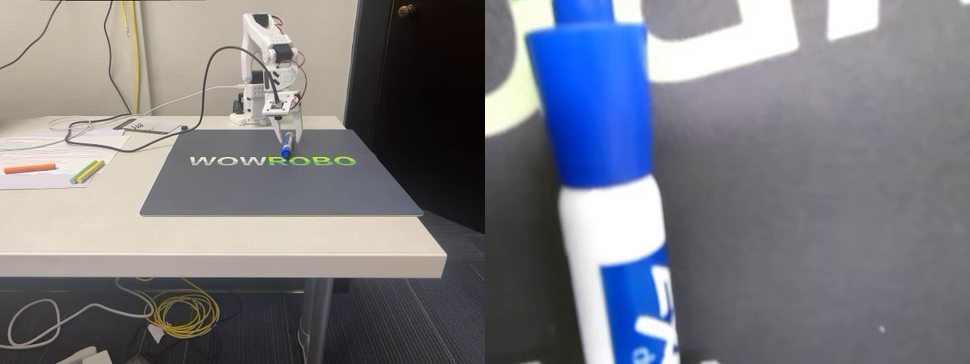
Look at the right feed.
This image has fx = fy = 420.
Weighing the marker at (609, 239) against the point at (903, 266) for camera distance, the nearer is the marker at (609, 239).
The picture puts the point at (532, 2) at a depth of 7.0 cm.
The distance between the lens and the point at (837, 84) is 7.6 cm.
Measured in 3D, the distance from the point at (903, 266) to the marker at (609, 239) is 5.6 cm.
Looking through the camera, the point at (867, 310) is about 8.8 cm away.
From the viewpoint of this photo, the point at (888, 35) is 7.4 cm away.
Between the point at (563, 156) and the point at (909, 257), the one more in the foreground is the point at (563, 156).
The Euclidean distance from the point at (909, 257) to the point at (867, 310) measures 1.3 cm.
